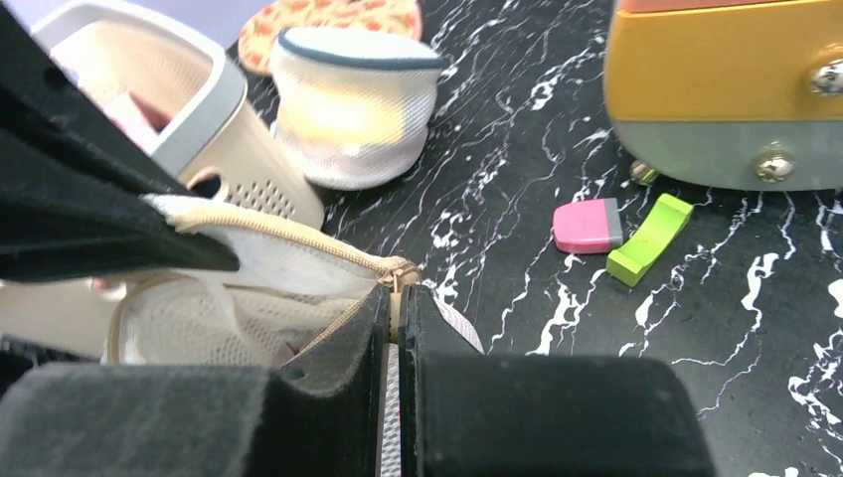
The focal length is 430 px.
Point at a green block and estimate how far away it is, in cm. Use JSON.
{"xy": [630, 260], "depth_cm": 32.5}
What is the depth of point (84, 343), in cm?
31.7
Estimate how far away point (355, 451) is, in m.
0.064
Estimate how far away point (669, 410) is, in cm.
3.2
